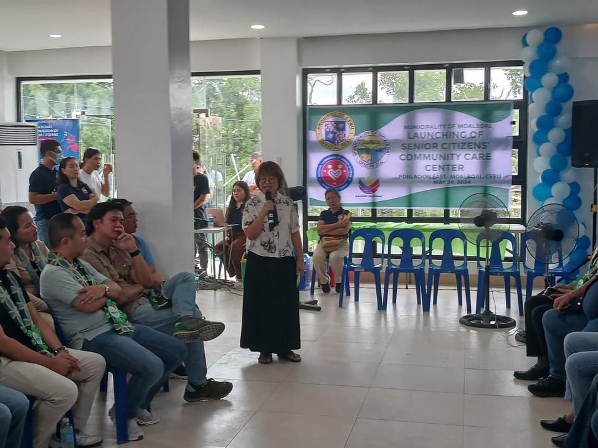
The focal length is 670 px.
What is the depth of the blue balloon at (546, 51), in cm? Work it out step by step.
Opposite edges: (536, 51), (556, 51)
Physical size across the view ≈ 22.9 cm
Apparent size = 556 - 536 = 20 px
Distance = focal length × physical size / apparent size = 670 × 22.9 / 20 = 767.1 cm
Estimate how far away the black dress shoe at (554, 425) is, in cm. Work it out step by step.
Opposite edges: (540, 424), (572, 424)
Physical size across the view ≈ 17.6 cm
Apparent size = 572 - 540 = 32 px
Distance = focal length × physical size / apparent size = 670 × 17.6 / 32 = 368.5 cm
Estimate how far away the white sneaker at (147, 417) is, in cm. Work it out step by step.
Opposite edges: (135, 418), (159, 418)
Physical size across the view ≈ 14.1 cm
Apparent size = 159 - 135 = 24 px
Distance = focal length × physical size / apparent size = 670 × 14.1 / 24 = 393.6 cm
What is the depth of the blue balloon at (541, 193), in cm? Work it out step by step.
Opposite edges: (541, 182), (541, 202)
Physical size across the view ≈ 23.7 cm
Apparent size = 202 - 182 = 20 px
Distance = focal length × physical size / apparent size = 670 × 23.7 / 20 = 794.0 cm
